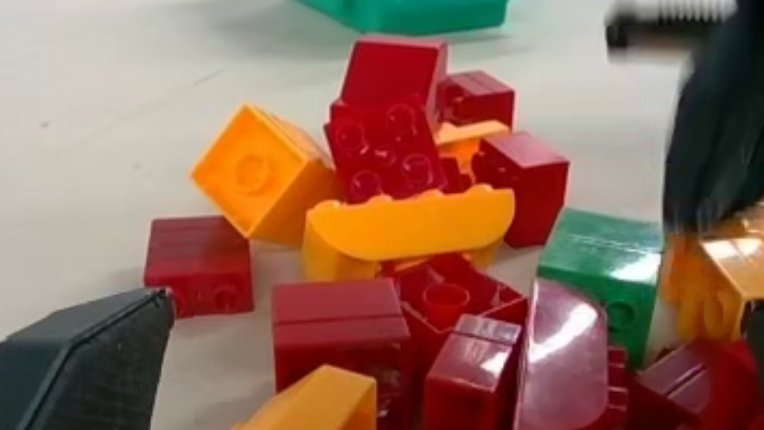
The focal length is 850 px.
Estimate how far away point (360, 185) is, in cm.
25.3
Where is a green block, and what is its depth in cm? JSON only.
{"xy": [607, 256], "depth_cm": 23.1}
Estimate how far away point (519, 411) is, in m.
0.174
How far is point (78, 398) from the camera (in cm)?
7.4
